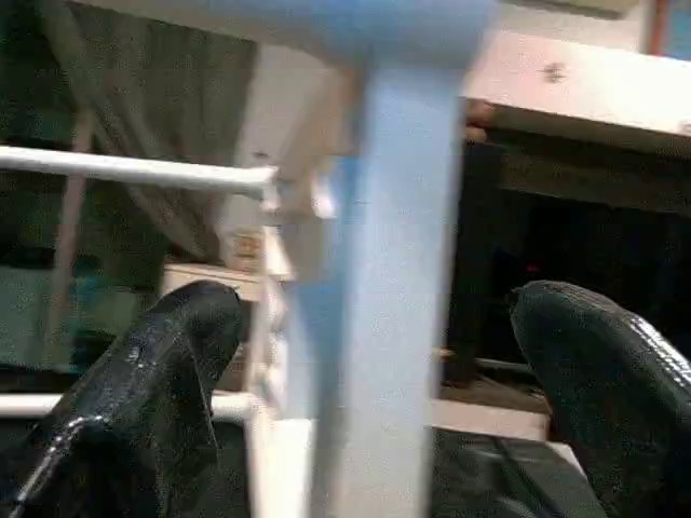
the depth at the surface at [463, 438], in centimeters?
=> 64.4
